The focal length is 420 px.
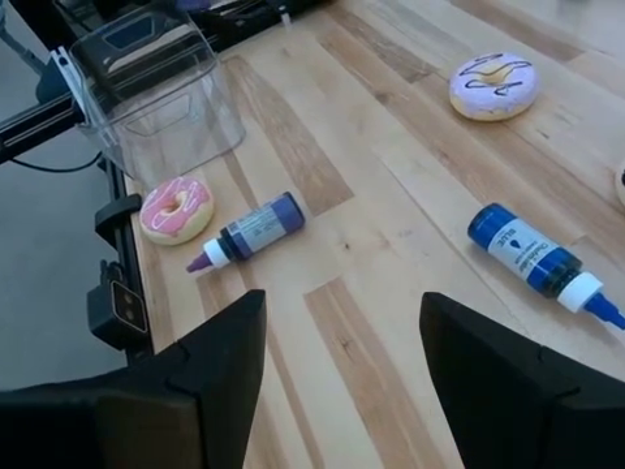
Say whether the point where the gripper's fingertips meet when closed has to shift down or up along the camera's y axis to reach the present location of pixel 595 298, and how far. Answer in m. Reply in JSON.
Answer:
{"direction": "down", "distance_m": 0.023}

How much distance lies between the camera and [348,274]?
36.9 centimetres

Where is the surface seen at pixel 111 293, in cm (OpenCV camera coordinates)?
(-17.3, 5.1, 35.7)

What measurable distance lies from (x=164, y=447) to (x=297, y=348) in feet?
0.984

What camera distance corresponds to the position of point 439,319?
9.3cm

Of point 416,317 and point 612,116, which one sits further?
point 612,116

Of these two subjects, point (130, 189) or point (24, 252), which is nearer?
point (130, 189)

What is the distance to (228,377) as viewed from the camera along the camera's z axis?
71 mm

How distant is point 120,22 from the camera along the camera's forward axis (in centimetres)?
59.0

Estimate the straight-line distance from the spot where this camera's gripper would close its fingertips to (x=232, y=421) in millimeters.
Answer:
44

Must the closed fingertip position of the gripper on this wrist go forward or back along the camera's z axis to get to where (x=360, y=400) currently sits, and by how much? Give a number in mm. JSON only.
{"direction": "forward", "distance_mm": 194}

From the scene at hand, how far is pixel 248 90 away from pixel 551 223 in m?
0.418

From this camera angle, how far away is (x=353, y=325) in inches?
13.38

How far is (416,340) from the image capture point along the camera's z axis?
319 mm

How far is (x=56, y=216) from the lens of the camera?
208.9 cm

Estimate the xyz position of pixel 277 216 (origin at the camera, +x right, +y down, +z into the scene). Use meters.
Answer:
(-0.032, -0.016, 0.390)

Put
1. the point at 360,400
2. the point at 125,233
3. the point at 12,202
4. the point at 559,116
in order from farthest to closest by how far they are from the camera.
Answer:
the point at 12,202
the point at 125,233
the point at 559,116
the point at 360,400

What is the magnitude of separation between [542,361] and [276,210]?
0.332 meters

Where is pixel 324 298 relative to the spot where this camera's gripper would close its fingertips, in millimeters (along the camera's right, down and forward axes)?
(2, 36, 251)

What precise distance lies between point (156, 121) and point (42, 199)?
86.22 inches

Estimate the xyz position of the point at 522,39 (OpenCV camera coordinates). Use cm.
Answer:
(24.4, -22.6, 49.2)

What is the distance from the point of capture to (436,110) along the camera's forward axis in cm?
46.1

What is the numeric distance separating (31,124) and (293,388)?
0.646 metres

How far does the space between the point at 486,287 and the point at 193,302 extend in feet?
0.845

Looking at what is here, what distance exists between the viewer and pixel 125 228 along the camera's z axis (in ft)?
1.588

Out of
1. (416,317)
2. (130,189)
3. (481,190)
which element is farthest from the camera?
(130,189)

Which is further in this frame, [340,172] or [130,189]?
[130,189]
